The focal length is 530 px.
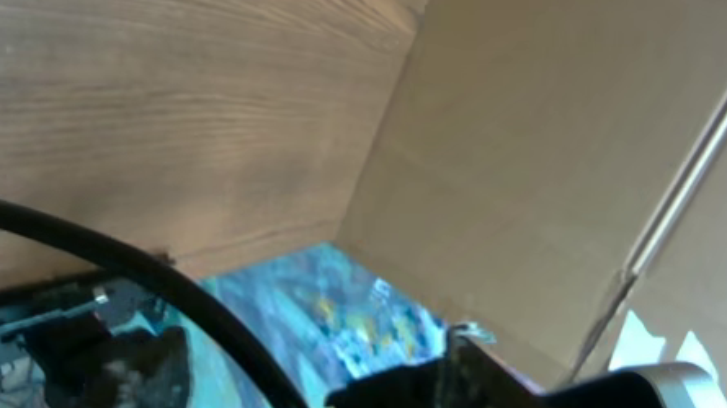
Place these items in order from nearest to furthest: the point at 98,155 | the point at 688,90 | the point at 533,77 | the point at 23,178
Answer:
1. the point at 23,178
2. the point at 98,155
3. the point at 688,90
4. the point at 533,77

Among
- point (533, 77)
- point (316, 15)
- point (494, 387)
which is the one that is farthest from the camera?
point (533, 77)

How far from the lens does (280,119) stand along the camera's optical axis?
2.238 feet

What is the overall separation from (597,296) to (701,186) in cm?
19.7

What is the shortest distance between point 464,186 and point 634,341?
314 millimetres

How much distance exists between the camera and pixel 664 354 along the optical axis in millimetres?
745

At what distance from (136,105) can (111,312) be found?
22.9 centimetres

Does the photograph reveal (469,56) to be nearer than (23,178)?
No

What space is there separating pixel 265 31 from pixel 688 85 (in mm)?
533

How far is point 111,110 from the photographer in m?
0.468

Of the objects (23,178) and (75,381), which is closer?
(75,381)

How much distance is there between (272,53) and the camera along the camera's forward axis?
0.606 meters

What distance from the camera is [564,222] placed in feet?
2.588

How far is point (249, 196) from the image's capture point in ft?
2.321

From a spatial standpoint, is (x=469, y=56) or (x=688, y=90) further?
(x=469, y=56)

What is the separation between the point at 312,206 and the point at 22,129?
503 millimetres

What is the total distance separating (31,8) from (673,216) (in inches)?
29.67

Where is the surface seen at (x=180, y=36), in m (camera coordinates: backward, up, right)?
(-0.490, 0.161, -0.177)

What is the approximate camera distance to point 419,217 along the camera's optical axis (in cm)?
90.8

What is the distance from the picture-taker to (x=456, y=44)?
0.837m

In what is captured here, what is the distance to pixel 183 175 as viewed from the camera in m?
0.587

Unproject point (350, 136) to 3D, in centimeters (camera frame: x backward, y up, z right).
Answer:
(-85.6, 11.0, -2.3)

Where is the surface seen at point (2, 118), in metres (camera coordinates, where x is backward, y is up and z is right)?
(-0.389, 0.067, -0.283)
